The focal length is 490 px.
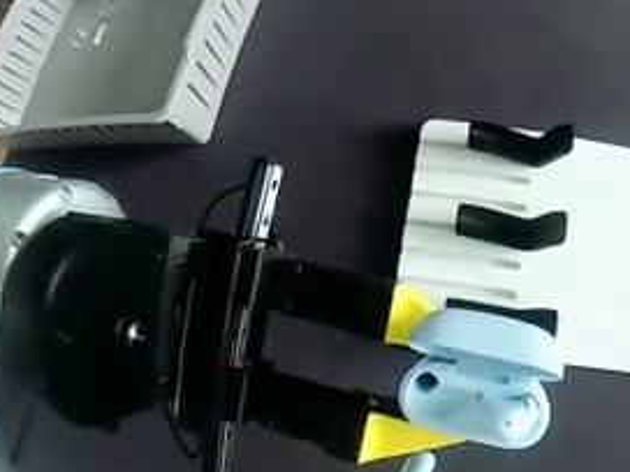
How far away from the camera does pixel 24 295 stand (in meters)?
0.135

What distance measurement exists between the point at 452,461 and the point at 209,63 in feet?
1.162

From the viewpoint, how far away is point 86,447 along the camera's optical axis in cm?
38.1

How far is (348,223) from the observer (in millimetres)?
350

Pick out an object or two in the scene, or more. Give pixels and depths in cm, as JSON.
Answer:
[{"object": "open case", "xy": [485, 385], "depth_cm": 14.1}]

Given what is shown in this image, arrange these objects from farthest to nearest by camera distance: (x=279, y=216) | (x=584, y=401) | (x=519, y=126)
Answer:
1. (x=279, y=216)
2. (x=519, y=126)
3. (x=584, y=401)

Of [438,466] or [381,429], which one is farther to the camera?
[438,466]

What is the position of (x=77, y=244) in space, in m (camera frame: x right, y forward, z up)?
(-0.079, 0.148, 0.000)

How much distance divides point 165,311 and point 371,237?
0.636ft

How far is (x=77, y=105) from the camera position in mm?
486

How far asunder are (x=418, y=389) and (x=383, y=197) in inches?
8.31

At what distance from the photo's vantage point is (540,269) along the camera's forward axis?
11.50 inches

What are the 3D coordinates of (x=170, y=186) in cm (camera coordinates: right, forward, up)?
(-12.6, 40.9, 4.5)

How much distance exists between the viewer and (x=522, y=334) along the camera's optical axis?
0.129 m

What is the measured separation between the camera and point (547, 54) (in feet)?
1.103

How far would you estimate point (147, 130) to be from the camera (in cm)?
37.3

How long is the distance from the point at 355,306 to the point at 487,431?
0.202 ft

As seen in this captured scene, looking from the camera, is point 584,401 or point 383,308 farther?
point 584,401
